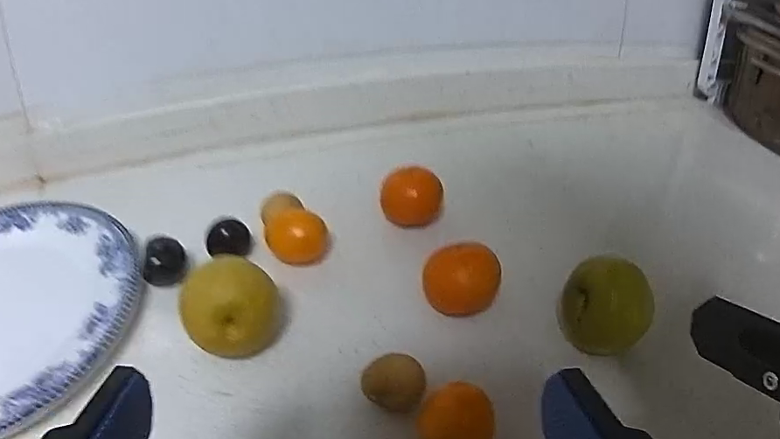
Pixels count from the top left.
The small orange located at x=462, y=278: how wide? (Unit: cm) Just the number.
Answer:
4.0
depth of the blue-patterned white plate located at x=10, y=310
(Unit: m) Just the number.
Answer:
0.283
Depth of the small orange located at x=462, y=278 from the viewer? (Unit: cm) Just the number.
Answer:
26.4
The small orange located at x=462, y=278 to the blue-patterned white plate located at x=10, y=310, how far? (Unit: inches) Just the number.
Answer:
10.5
